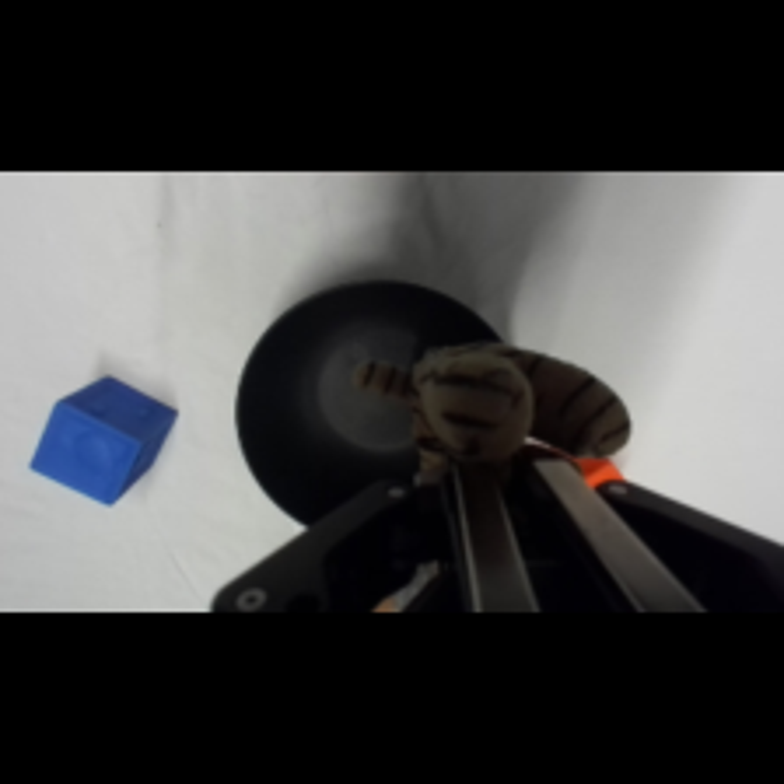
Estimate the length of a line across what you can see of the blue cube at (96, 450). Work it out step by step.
Actual span: about 7.1 cm
Edge pixels: (78, 487), (128, 387)
Span in the image = sqrt((128 - 78)^2 + (487 - 387)^2) = 112 px
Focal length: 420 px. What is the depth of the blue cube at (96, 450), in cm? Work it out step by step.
Depth = focal length * actual span / span in the image = 420 * 7.1 / 112 = 26.6 cm
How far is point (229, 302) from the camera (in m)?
0.29
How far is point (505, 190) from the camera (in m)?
0.27
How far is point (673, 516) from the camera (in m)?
0.10
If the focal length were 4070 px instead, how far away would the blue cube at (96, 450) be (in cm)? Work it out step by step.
Depth = focal length * actual span / span in the image = 4070 * 7.1 / 112 = 258.0 cm
